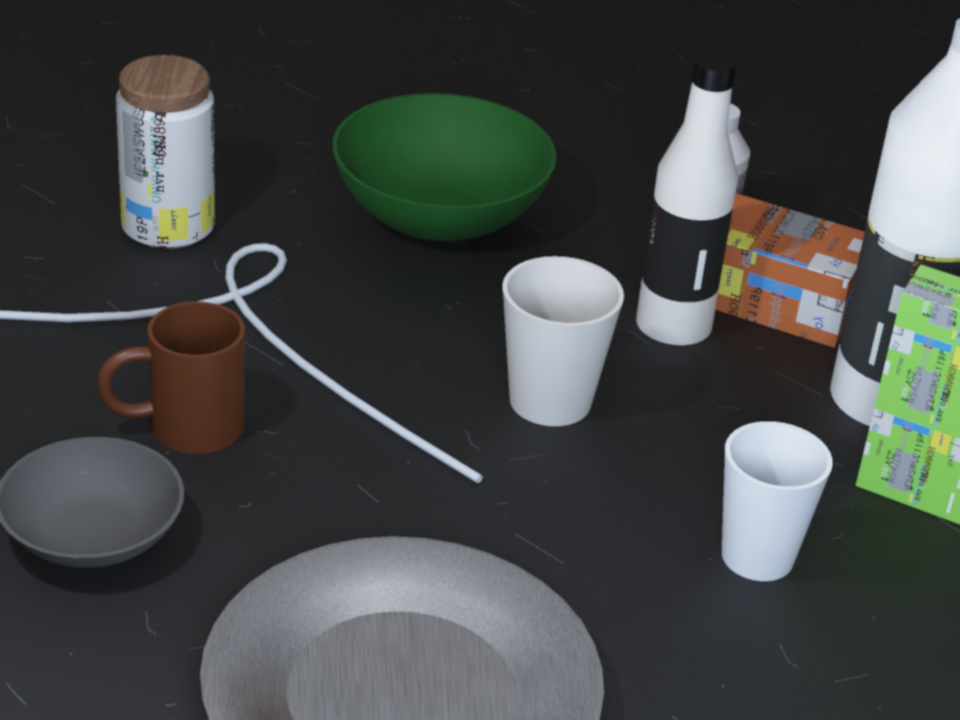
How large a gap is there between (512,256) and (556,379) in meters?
0.234

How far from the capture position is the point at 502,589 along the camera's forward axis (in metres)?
1.278

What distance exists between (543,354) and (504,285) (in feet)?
0.189

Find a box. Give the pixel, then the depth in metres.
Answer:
(788, 270), 1.531 metres

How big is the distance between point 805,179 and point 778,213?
18.5cm

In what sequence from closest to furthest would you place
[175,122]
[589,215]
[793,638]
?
1. [793,638]
2. [175,122]
3. [589,215]

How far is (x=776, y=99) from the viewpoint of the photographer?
6.139ft

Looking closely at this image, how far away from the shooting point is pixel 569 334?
138.2cm

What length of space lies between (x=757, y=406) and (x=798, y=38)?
24.41 inches

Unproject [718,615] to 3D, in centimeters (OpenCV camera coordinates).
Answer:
(15.6, 16.7, 129.6)

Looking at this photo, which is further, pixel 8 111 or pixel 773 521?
pixel 8 111

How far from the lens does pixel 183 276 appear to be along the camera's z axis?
1565 millimetres

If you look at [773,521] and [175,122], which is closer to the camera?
[773,521]

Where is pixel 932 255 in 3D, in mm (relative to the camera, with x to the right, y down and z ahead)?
(315, -73, 1377)

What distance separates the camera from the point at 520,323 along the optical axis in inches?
54.80

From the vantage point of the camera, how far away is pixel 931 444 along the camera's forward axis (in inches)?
53.72

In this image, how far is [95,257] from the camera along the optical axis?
157.7 centimetres

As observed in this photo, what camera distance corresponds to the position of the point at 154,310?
1.515m
